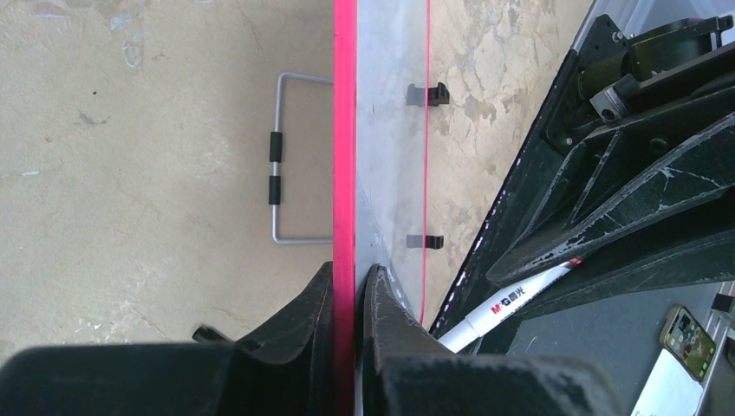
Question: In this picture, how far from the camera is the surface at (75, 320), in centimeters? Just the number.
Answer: 27.9

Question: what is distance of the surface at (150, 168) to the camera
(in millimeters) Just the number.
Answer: 293

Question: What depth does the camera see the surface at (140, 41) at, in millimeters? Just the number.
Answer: 286

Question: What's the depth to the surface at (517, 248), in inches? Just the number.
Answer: 6.3

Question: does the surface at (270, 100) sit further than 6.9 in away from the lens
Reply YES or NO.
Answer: YES

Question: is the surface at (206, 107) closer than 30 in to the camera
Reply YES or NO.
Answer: YES

